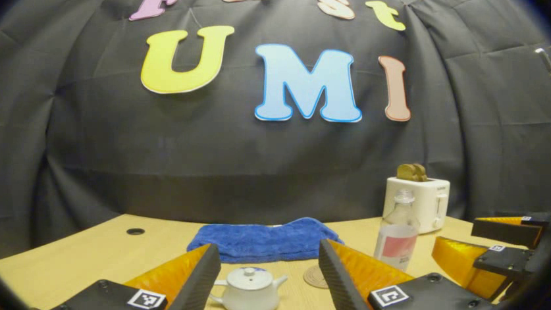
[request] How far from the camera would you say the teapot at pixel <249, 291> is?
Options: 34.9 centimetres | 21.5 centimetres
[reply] 21.5 centimetres
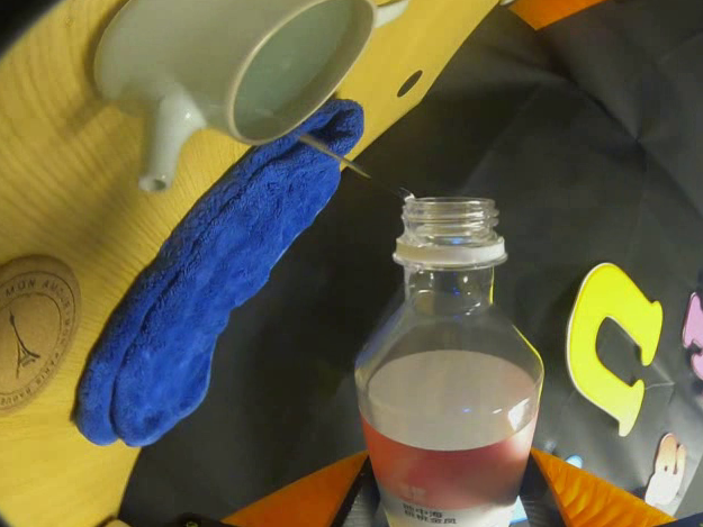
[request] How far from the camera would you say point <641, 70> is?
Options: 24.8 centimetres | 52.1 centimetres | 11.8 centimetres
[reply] 52.1 centimetres
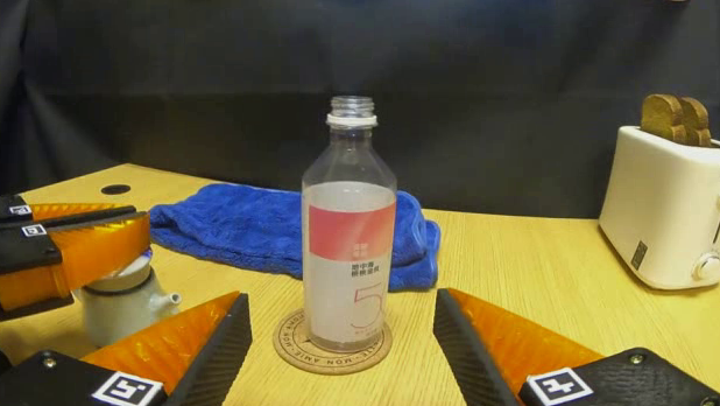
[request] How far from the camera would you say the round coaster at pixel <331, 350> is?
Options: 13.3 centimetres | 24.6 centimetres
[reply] 24.6 centimetres
